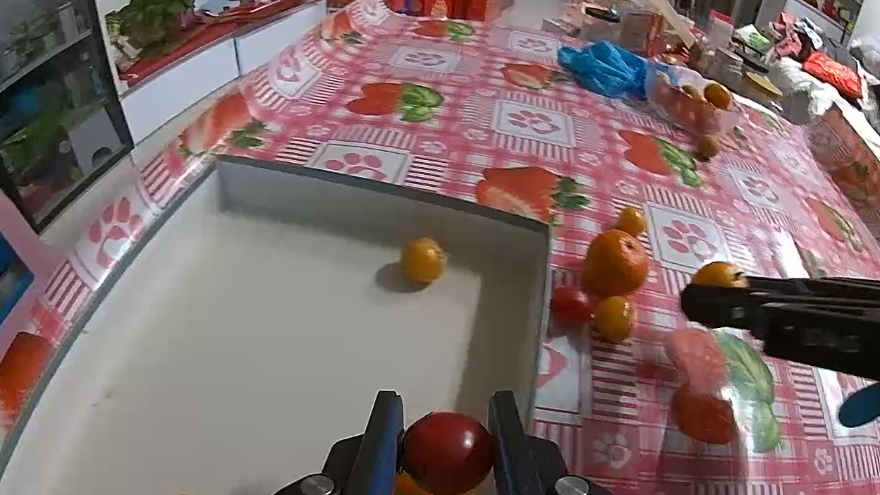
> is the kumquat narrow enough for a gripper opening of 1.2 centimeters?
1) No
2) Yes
1)
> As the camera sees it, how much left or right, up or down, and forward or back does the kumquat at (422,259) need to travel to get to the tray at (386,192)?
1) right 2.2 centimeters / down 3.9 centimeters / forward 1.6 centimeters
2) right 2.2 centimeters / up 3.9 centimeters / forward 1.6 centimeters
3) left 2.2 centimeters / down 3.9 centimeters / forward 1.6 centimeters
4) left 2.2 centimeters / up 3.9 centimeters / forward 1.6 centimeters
4)
